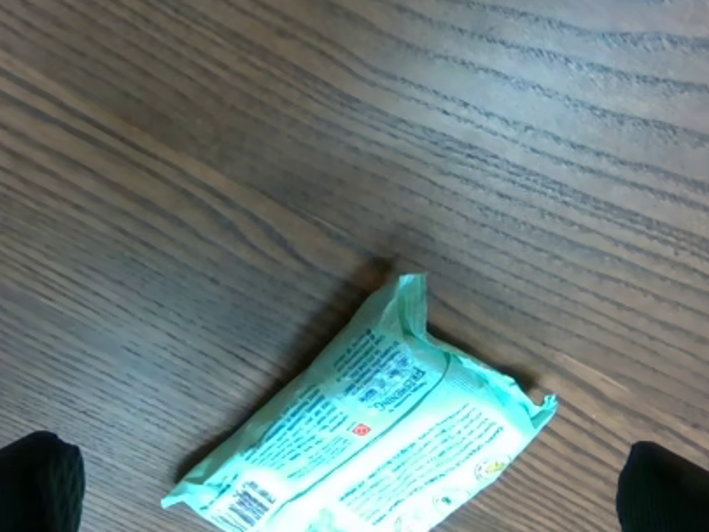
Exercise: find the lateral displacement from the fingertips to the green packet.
right: 1.7 cm
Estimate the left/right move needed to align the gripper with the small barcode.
left: 3.4 cm
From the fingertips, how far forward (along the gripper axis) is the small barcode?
around 7.1 cm
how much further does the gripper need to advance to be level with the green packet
around 6.8 cm
